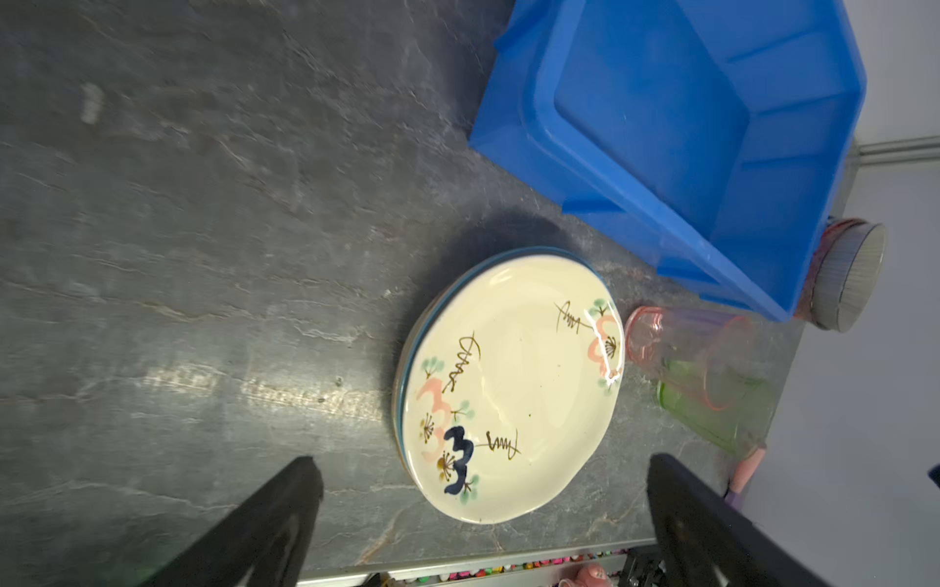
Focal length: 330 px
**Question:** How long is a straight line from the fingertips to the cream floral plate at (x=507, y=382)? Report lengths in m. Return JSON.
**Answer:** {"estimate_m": 0.170}

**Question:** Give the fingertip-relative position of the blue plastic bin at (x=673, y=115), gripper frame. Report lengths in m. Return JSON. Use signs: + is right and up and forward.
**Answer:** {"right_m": 0.207, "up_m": 0.084, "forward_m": 0.313}

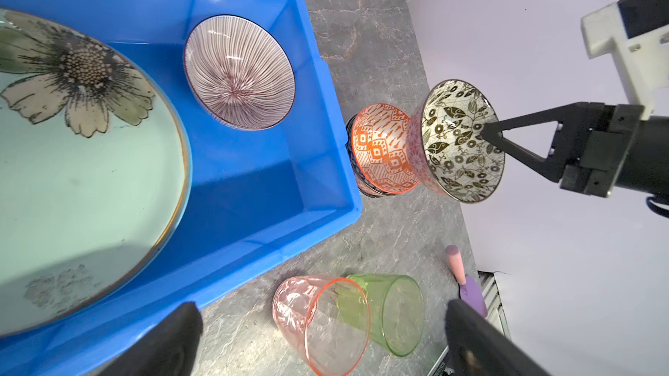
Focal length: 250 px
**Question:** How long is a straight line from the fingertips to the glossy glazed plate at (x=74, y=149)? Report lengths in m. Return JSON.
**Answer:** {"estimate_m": 0.220}

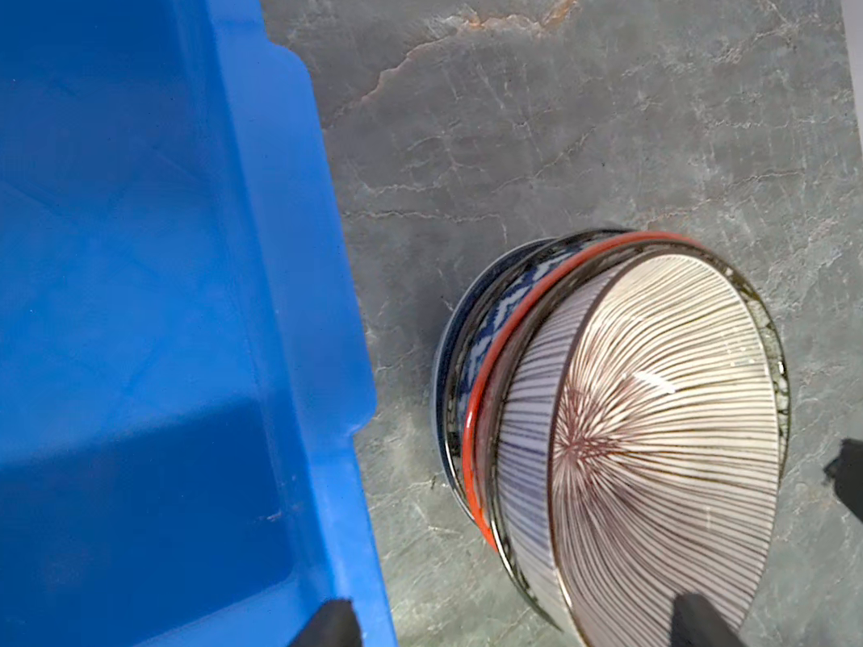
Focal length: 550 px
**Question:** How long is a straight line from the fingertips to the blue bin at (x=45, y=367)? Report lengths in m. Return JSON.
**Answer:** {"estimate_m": 0.178}

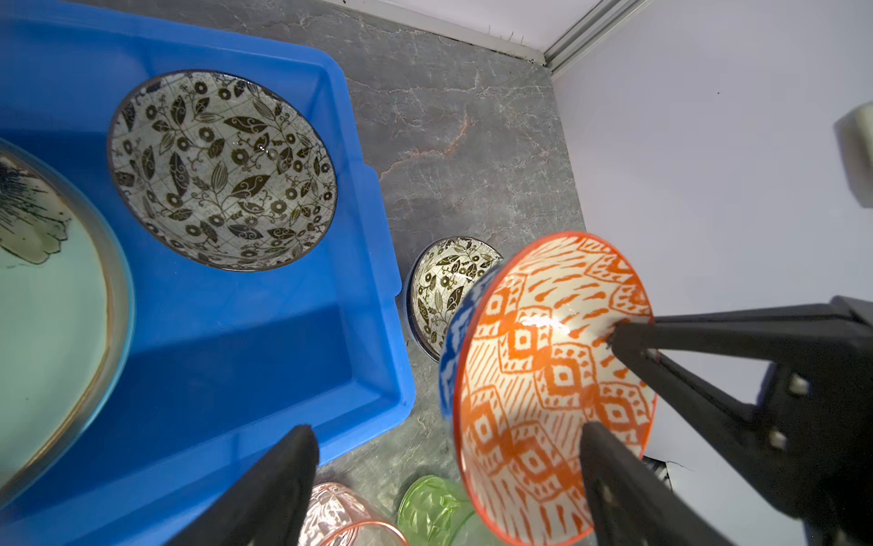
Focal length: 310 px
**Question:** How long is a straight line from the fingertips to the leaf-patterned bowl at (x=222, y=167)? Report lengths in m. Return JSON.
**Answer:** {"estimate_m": 0.238}

